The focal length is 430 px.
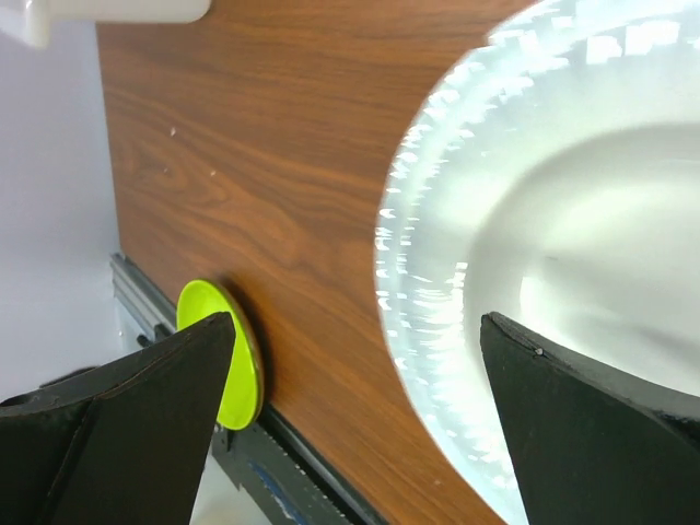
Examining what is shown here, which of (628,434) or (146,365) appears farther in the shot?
(146,365)

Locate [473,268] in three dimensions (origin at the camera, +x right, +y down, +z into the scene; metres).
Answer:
(0.047, 0.000, 0.178)

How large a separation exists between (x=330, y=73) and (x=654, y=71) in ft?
0.61

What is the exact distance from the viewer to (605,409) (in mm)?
74

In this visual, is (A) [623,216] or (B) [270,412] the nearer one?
(A) [623,216]

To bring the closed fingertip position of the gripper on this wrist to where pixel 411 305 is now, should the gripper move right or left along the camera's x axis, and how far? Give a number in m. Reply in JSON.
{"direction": "right", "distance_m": 0.025}

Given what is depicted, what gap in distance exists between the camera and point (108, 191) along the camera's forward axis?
0.64m

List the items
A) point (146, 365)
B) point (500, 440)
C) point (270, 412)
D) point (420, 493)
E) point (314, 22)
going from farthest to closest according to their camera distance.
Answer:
point (270, 412), point (420, 493), point (314, 22), point (500, 440), point (146, 365)

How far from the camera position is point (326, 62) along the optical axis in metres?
0.26

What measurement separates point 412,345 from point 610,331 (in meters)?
0.08

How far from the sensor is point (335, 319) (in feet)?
1.01

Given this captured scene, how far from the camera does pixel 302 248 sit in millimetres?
318

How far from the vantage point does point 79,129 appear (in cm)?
57.9

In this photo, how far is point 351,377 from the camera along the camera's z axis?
309 mm

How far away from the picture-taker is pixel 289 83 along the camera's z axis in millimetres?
288

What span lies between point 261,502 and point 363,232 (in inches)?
13.79

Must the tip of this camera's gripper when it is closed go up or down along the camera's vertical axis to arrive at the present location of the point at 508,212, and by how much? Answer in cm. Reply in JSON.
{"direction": "up", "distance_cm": 3.9}

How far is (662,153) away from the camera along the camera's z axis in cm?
12.3

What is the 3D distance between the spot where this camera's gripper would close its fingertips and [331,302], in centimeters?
15.8

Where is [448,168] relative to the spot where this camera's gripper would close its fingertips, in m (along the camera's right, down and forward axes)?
(0.036, -0.056, 0.015)

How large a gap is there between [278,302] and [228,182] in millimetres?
116

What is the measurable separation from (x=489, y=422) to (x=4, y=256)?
2.241ft

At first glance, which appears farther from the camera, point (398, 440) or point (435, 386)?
point (398, 440)

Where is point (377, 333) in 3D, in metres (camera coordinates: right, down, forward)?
(0.012, 0.041, 0.279)

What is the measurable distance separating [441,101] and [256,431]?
0.38 metres

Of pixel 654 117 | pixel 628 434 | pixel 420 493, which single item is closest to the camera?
pixel 628 434

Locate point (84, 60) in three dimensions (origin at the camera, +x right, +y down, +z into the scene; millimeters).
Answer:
(-355, -270, 550)
